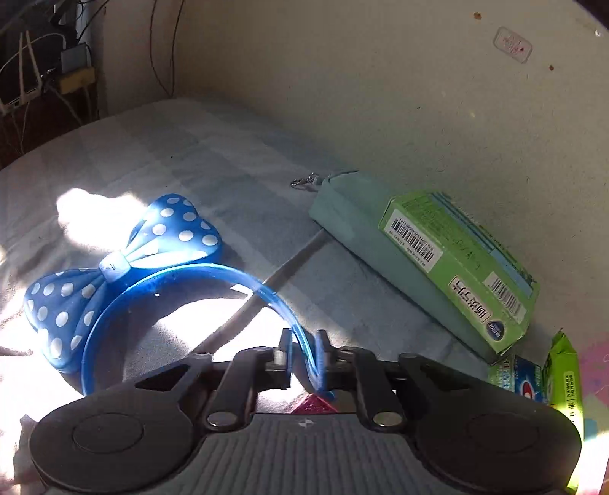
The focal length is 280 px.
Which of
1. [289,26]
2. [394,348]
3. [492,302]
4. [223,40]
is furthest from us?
[223,40]

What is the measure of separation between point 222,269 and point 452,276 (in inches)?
5.67

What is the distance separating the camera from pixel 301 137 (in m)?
0.332

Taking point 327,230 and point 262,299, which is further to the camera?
point 327,230

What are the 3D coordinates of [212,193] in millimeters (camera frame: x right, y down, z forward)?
(-77, -64, 234)

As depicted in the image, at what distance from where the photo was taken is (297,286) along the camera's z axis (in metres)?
0.195

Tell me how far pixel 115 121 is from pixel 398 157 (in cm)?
35.5

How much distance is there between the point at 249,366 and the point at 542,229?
0.261 m

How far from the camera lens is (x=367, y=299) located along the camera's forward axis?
7.93 inches

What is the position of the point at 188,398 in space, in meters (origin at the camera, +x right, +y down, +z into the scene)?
(-0.029, 0.034, 0.065)

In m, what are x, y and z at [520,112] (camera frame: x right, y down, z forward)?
(0.176, -0.126, 0.156)

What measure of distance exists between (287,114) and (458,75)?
21.5cm

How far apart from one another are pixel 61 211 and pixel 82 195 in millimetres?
25

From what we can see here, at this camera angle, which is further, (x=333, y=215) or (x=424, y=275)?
(x=333, y=215)

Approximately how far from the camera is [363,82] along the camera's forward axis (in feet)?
0.788

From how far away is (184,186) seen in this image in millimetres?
233

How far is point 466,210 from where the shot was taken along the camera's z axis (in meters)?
0.239

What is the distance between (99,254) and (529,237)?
14.02 inches

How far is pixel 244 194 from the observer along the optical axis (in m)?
0.241

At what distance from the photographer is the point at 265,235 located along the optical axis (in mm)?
218

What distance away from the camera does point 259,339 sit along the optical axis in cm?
16.6

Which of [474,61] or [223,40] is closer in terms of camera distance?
[474,61]

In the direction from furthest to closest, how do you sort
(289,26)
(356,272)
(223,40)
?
(223,40) > (289,26) > (356,272)
